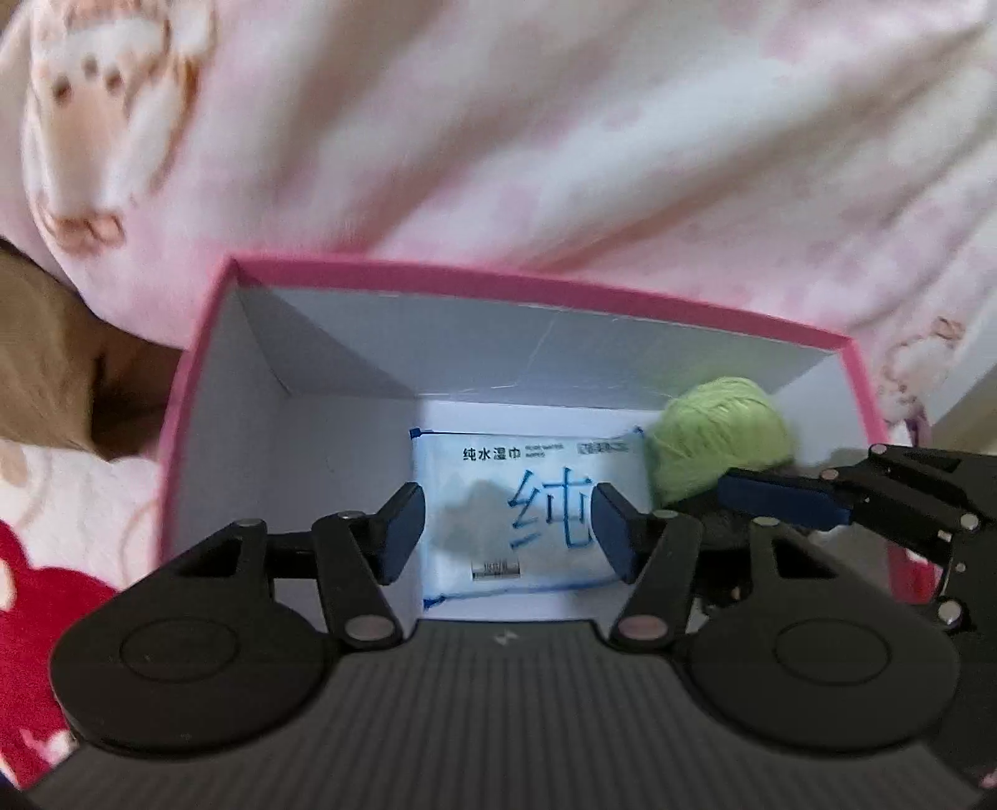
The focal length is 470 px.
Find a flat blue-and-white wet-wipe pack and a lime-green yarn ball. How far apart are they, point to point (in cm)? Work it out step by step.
Flat blue-and-white wet-wipe pack: at (530, 518), depth ≈ 20.9 cm
Lime-green yarn ball: at (717, 437), depth ≈ 19.2 cm
Gap across the image ≈ 9.1 cm
Depth gap = 20.9 - 19.2 = 1.7 cm
Distance = √(gap across the image² + depth gap²) = √(9.1² + 1.7²) = 9.3 cm
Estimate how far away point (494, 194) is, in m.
0.159
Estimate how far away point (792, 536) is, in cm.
8.3
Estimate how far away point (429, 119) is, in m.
0.137
